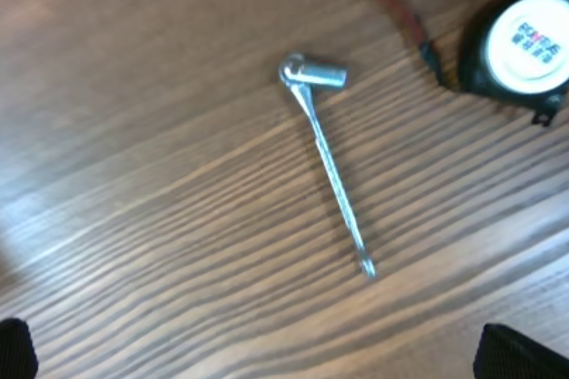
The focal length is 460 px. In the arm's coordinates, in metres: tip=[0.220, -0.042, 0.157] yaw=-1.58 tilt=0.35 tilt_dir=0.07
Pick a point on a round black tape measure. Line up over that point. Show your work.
Round black tape measure: pixel (528, 34)
Spot straight below the gripper: (267, 213)
Offset right in the image ~ 0.123 m
Offset up in the image ~ 0.092 m
Image right, in the arm's axes = (cos(yaw), sin(yaw)) = (cos(-1.58), sin(-1.58)) = (-0.009, -1.000)
Image up, in the arm's axes = (-sin(yaw), cos(yaw)) = (1.000, -0.009)
Move = offset right * image right + offset up * image up = 0.123 * (-0.009, -1.000) + 0.092 * (1.000, -0.009) = (0.091, -0.124) m
Goal = tip + move = (0.220, -0.042) + (0.091, -0.124) = (0.311, -0.166) m
Length of the move = sqrt(0.091**2 + (-0.124)**2) = 0.154 m
Lined up before the move (within 0.02 m)? 0.154 >= 0.02, so no
